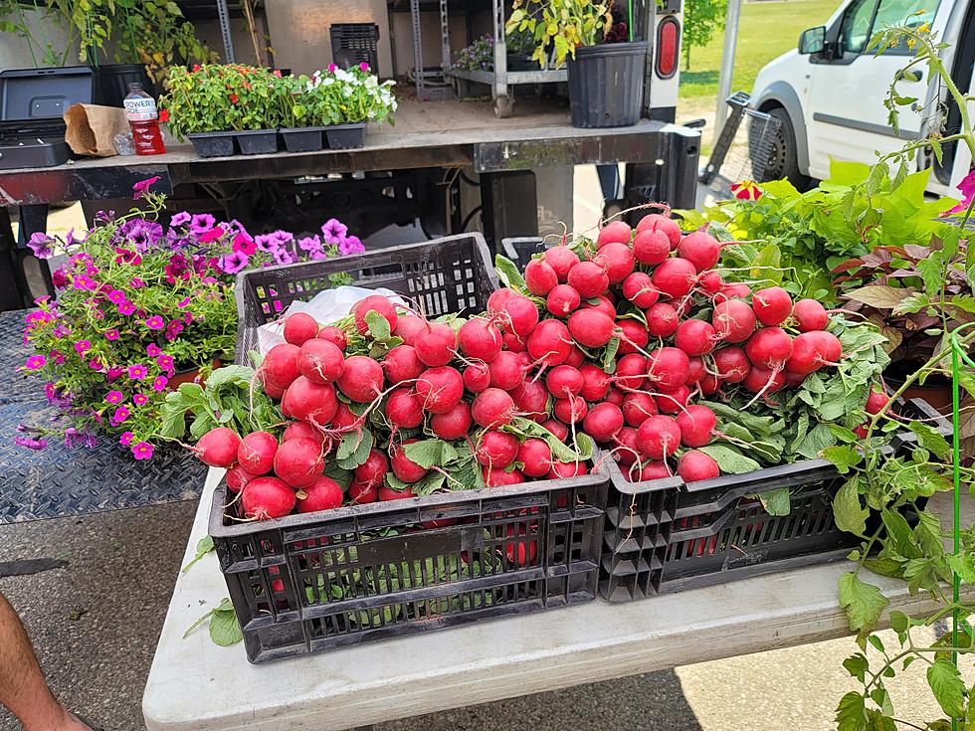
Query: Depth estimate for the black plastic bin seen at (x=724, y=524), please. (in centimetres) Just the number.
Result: 96.3
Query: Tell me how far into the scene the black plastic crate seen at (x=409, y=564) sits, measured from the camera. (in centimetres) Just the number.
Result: 92.3
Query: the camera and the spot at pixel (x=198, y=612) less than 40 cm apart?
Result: No
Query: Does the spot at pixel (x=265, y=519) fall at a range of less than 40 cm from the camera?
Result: No
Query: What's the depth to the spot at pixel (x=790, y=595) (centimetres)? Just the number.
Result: 98.3
